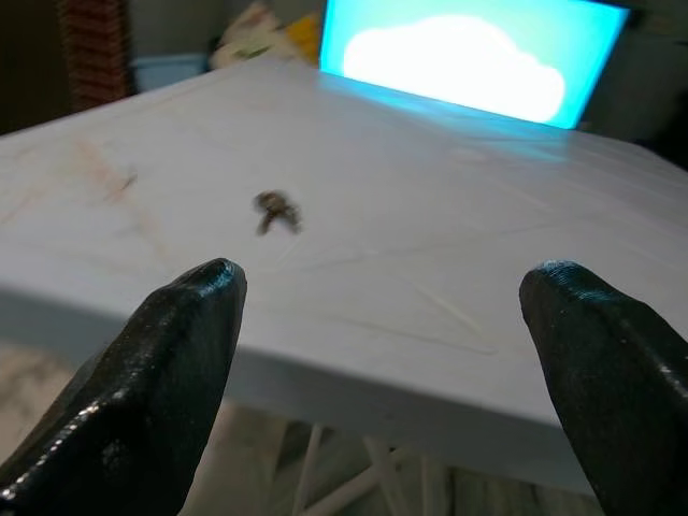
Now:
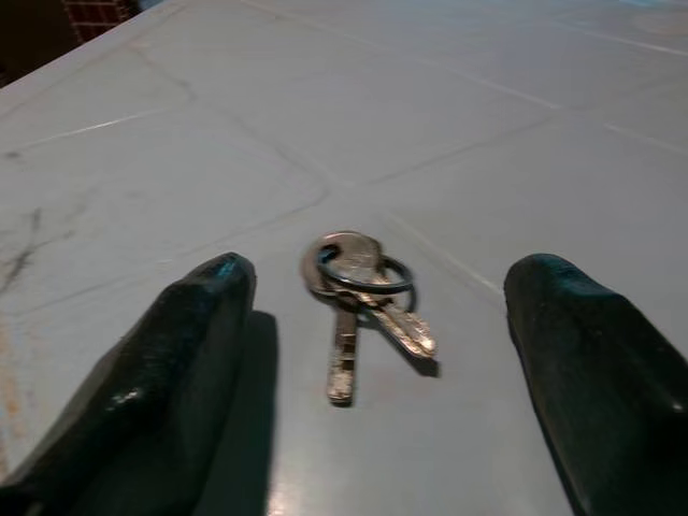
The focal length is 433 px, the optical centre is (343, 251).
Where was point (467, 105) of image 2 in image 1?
[348, 166]
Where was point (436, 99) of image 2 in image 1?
[335, 161]
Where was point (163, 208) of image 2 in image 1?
[200, 176]
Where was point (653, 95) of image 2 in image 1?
[438, 178]
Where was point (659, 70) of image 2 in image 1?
[450, 170]
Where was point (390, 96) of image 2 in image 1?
[312, 155]
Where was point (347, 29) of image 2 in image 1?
[299, 121]
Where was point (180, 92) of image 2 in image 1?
[202, 133]
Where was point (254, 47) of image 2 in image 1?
[243, 120]
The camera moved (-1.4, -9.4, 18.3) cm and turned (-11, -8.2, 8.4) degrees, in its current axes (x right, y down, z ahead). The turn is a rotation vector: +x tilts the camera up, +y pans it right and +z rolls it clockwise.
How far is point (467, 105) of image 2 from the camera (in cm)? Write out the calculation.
In image 1: (348, 166)
Lens distortion: small
Corrected for the turn = (348, 166) rotated by (11, 8.2, -8.4) degrees = (393, 69)
Disparity in x = 393 - 467 = -74 px
Pixels from centre = 393 - 343 = 50 px
Depth = (focal length × move right - pixels from centre × move ahead) / disparity = (433 × (-1.4) - 50 × 18.3) / (-74) = (-606.2 - 915) / (-74) = -1521.2 / (-74) = 20.6 cm
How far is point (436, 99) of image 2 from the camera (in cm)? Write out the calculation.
In image 1: (335, 161)
Lens distortion: small
Corrected for the turn = (335, 161) rotated by (11, 8.2, -8.4) degrees = (378, 67)
Disparity in x = 378 - 436 = -58 px
Pixels from centre = 378 - 343 = 35 px
Depth = (focal length × move right - pixels from centre × move ahead) / disparity = (433 × (-1.4) - 35 × 18.3) / (-58) = (-606.2 - 640.5) / (-58) = -1246.7 / (-58) = 21.5 cm
